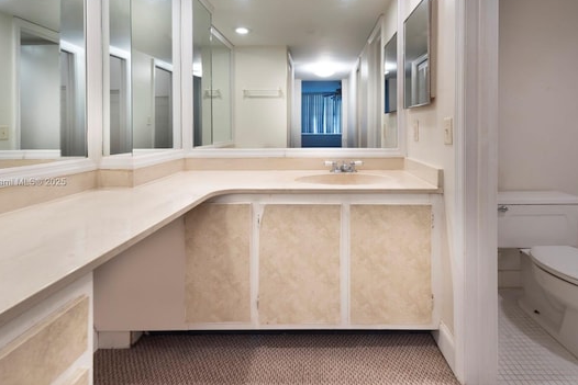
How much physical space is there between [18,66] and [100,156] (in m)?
0.62

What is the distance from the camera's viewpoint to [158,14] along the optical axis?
2.27m

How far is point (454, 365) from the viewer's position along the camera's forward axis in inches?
70.4

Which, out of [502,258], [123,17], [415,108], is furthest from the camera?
[502,258]

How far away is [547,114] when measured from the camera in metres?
2.69

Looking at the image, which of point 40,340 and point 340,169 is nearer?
point 40,340

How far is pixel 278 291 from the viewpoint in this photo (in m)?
2.00

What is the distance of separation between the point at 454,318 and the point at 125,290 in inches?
57.7

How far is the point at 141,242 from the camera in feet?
6.23

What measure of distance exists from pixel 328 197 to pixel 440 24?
3.01ft

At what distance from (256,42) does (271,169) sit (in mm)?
805

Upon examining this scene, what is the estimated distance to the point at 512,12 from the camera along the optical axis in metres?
2.63

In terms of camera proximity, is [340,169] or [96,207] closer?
[96,207]

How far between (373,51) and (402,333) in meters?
1.67

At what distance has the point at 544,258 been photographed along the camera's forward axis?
6.96 feet

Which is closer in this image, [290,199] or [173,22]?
[290,199]

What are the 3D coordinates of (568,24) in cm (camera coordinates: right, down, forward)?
(175, -105, 265)

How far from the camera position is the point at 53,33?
1.55 m

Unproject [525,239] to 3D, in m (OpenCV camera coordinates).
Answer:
(1.37, 0.27, 2.48)

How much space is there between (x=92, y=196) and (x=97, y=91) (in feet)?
1.73

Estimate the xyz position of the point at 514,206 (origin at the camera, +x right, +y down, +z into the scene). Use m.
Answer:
(1.31, 0.08, 2.47)

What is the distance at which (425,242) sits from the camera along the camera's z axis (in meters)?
1.97

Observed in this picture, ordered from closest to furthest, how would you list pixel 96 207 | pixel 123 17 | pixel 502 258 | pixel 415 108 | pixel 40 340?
pixel 40 340, pixel 96 207, pixel 123 17, pixel 415 108, pixel 502 258
